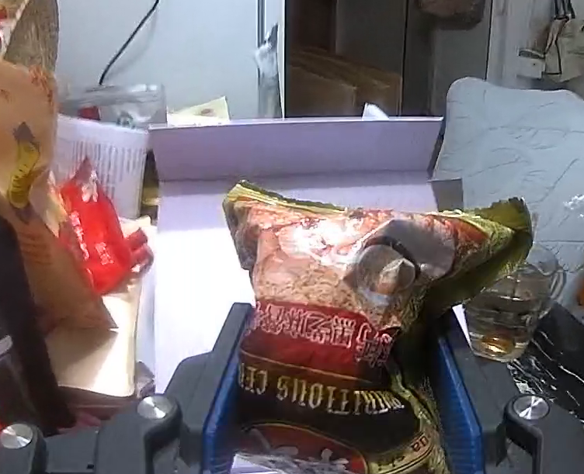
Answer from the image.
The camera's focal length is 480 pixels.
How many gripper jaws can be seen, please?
Two jaws
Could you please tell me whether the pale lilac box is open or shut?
The lilac box is open.
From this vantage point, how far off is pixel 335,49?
3655 mm
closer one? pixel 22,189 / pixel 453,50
Pixel 22,189
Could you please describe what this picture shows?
A gripper with blue-lined jaws is holding a shiny, colourful food packet in front of a pale lilac box, with other bags on the left and a glass mug on the right.
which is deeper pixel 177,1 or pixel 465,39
Pixel 465,39
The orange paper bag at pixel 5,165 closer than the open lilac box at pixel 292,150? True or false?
True
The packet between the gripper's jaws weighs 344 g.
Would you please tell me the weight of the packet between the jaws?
344 g
